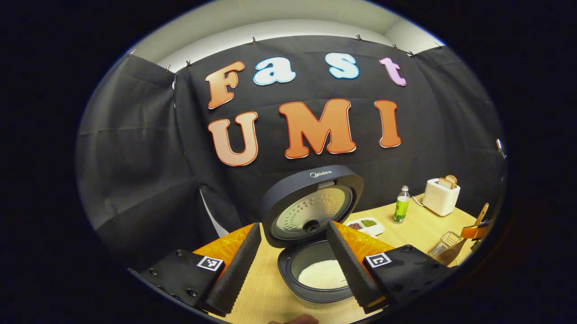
Q: From where this photo was taken, how far away is the surface at (x=347, y=207)? Answer in a sentence.
A: The surface at (x=347, y=207) sits about 32.4 centimetres away.
Q: At what distance from the camera does the surface at (x=203, y=86) appear? Tell me briefly.
A: 68.3 centimetres or so.
Q: distance from camera to the surface at (x=253, y=191)? Tell me briefly.
A: Close to 77.8 centimetres.
Q: Which is at a greater distance from the camera, the surface at (x=304, y=203) or the surface at (x=351, y=100)? Answer in a sentence.
A: The surface at (x=351, y=100) is further away.
Q: i need the depth for the surface at (x=239, y=232)
Tell me briefly.
A: Roughly 11.7 centimetres from the viewpoint.
Q: Compute the depth of the surface at (x=291, y=161) in camera coordinates. Answer in a sentence.
A: The surface at (x=291, y=161) sits about 70.1 centimetres away.
Q: Measure the straight-line distance from the surface at (x=239, y=232) to the surface at (x=304, y=203). Tell me briefly.
A: Roughly 16.1 centimetres in a straight line.
